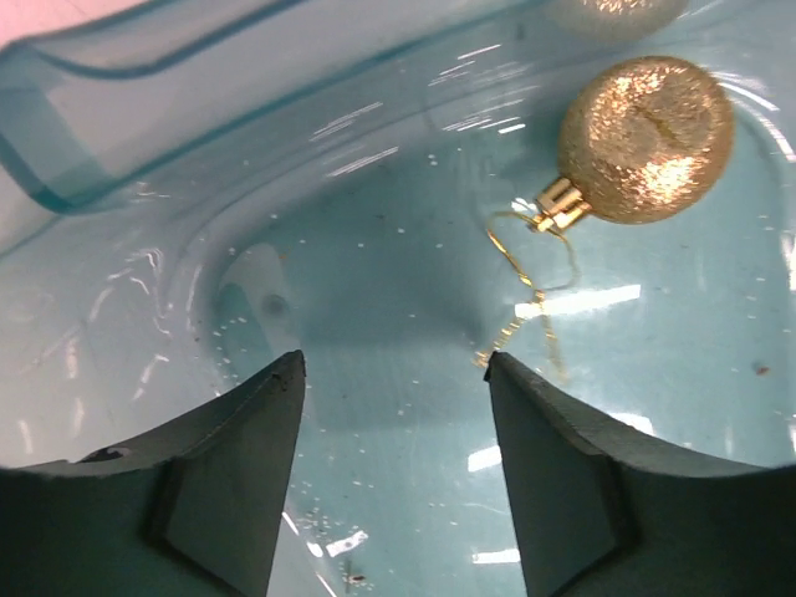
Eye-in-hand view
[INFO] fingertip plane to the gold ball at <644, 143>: 0.6 in
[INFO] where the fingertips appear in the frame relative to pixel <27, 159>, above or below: below
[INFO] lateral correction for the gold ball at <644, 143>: right
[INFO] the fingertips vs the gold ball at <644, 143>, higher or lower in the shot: lower
